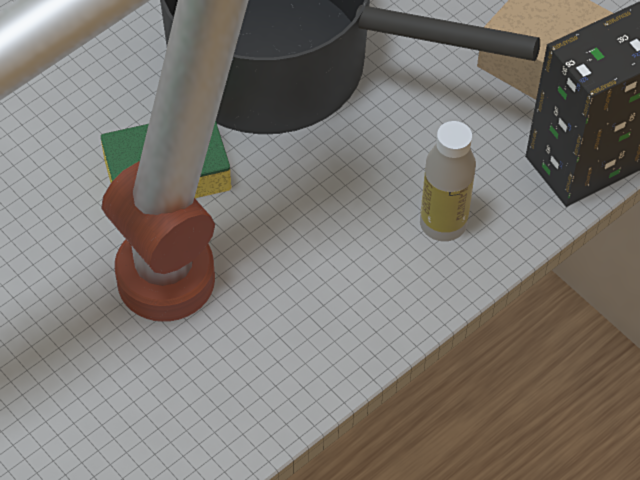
Q1. Could you figure out which of the point at <144, 218> and the point at <515, 412> is farther away?
A1. The point at <515, 412>.

Q2. Could you figure out which of the point at <588, 5> and the point at <154, 233> is farther away?
A2. The point at <588, 5>.

Q3. From this vantage point, how far off is the bottle at <448, 183>? Use m.
A3. About 1.45 metres.

Q4. I'd like to know the distance between the point at <515, 412> and the point at <154, 233>. Use m.
A4. About 1.08 metres.

Q5. In this picture, how far from the camera is the point at <465, 181>? Use m.
A5. About 1.46 metres.

